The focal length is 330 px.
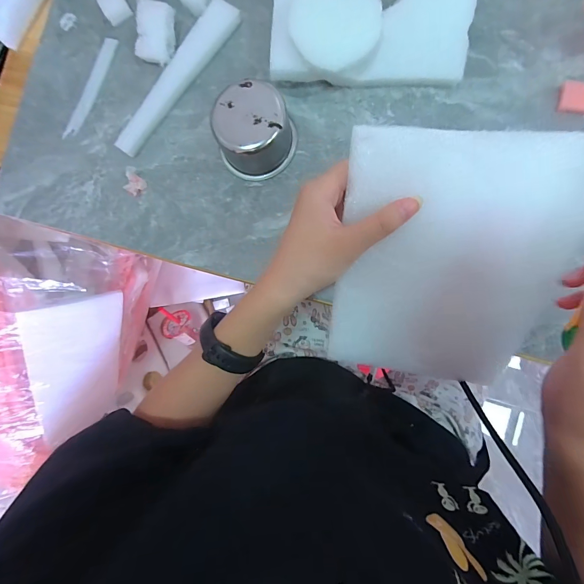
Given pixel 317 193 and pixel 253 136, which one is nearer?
pixel 317 193

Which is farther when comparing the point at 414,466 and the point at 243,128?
the point at 414,466

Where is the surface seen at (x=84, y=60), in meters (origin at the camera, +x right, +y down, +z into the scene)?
(-0.225, -0.250, 0.356)

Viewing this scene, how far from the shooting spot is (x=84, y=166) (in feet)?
1.152

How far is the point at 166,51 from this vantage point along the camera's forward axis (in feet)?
1.104

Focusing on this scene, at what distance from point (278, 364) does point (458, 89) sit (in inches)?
14.67

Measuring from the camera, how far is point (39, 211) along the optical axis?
13.92 inches

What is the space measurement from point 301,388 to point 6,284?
0.546 metres

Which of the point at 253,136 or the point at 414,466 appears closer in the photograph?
the point at 253,136

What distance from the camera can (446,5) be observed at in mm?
287

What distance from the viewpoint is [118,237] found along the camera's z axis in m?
0.344

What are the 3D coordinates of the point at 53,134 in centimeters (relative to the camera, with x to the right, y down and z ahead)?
(-25.8, -17.1, 35.6)

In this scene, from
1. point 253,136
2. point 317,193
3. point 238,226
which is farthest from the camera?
point 238,226

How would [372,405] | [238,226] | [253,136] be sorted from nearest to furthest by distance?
[253,136], [238,226], [372,405]

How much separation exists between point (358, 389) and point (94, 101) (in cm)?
43.7

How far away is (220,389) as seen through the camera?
0.297 meters

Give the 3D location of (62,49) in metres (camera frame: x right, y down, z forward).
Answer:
(-0.251, -0.265, 0.361)

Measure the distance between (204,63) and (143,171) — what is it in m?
0.130

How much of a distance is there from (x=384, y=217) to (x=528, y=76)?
9.66 inches

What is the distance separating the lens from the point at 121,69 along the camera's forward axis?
353 millimetres

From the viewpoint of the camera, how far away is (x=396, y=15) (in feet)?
0.973

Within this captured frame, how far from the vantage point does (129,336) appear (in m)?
0.842

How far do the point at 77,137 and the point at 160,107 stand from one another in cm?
9.9
